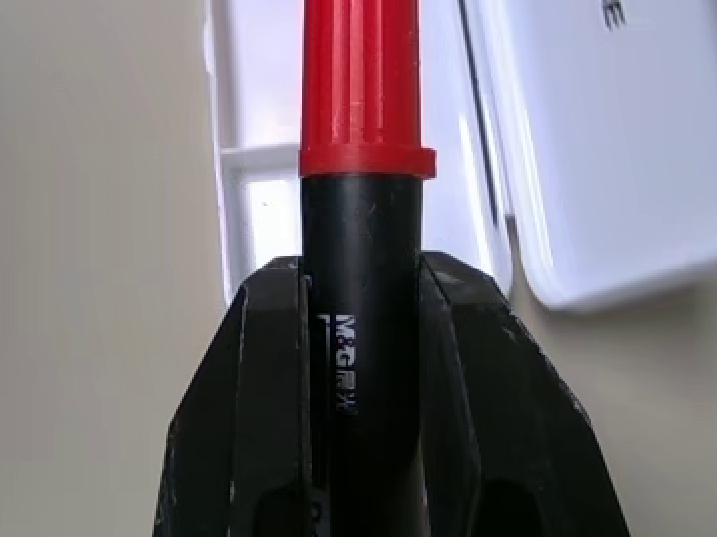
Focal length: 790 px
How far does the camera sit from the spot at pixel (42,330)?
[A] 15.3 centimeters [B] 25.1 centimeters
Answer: [B] 25.1 centimeters
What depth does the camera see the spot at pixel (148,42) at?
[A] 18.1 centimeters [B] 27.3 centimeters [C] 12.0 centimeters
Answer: [B] 27.3 centimeters
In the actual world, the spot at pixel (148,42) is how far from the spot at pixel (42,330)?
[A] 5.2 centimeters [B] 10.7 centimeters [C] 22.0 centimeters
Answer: [B] 10.7 centimeters
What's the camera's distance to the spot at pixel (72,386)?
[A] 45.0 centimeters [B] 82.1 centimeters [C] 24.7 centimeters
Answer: [C] 24.7 centimeters
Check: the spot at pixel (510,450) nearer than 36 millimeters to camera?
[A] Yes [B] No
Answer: [B] No
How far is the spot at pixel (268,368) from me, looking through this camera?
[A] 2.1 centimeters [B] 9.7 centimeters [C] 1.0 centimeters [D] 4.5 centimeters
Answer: [B] 9.7 centimeters
